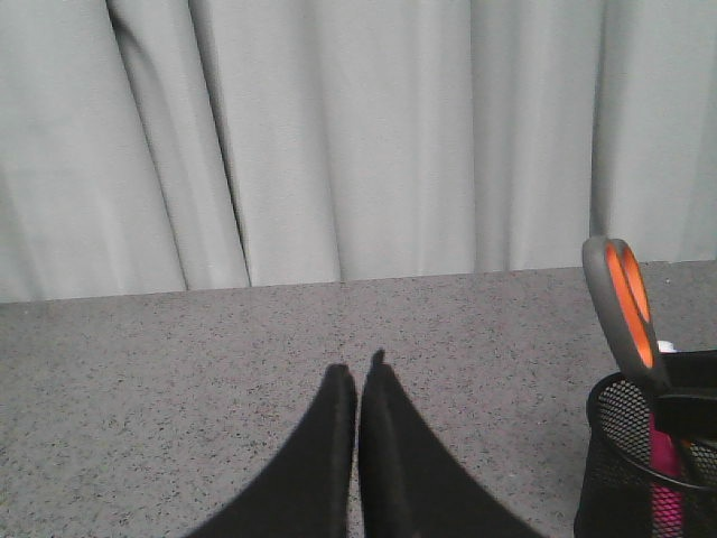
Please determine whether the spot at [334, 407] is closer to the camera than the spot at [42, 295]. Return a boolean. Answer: true
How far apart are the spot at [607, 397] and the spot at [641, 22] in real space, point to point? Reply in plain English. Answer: The 3D distance between the spot at [607, 397] and the spot at [641, 22] comes to 0.399m.
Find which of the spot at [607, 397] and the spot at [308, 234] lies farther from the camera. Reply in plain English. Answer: Of the spot at [607, 397] and the spot at [308, 234], the one sitting further away is the spot at [308, 234].
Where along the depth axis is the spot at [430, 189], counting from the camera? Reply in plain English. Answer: The camera is separated from the spot at [430, 189] by 0.588m.
